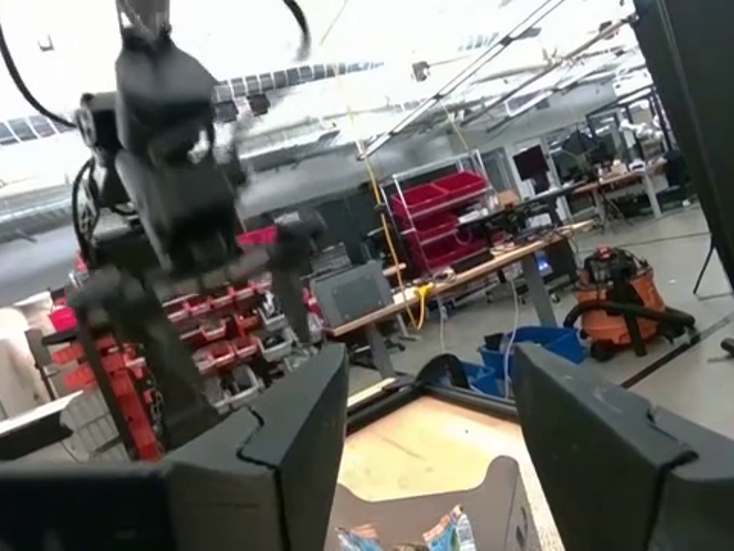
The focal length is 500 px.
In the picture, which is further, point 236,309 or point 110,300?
point 236,309

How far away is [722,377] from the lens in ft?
7.118

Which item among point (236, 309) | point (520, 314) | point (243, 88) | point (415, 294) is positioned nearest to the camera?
point (236, 309)

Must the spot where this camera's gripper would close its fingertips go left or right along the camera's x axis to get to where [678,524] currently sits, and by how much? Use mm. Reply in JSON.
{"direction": "right", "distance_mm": 21}

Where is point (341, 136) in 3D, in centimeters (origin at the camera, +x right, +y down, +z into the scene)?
(-27.5, -153.5, 551.3)

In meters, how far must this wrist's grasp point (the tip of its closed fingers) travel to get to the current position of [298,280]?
0.284

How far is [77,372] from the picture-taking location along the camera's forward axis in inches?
99.95

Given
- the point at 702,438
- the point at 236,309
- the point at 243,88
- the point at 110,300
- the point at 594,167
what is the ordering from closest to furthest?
1. the point at 702,438
2. the point at 110,300
3. the point at 236,309
4. the point at 243,88
5. the point at 594,167

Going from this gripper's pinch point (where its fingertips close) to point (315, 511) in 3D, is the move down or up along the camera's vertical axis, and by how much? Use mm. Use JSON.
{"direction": "down", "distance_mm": 17}

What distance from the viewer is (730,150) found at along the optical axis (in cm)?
193.8

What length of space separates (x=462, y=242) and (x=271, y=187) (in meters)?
2.205

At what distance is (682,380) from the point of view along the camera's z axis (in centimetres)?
227.1

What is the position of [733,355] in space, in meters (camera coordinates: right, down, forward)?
(1.775, 0.388, 2.313)

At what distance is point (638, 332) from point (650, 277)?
34.1 cm

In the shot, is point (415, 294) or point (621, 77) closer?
point (415, 294)

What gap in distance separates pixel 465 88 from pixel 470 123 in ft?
1.315

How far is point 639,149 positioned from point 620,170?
33.5 cm

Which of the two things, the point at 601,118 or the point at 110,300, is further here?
the point at 601,118

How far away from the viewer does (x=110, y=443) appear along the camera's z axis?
2.510 metres

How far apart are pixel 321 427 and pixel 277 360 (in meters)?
2.345

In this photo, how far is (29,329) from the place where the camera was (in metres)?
5.144

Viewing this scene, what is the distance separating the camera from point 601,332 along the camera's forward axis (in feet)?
9.320

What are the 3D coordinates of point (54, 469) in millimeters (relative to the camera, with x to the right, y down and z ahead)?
(-22, 14, 35)

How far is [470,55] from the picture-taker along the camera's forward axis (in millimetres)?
5500

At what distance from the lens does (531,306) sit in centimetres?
417.3

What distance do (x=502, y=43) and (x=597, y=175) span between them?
6.055 feet

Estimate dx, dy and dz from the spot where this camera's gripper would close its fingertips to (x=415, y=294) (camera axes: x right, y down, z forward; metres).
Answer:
(0.237, 0.080, 2.455)
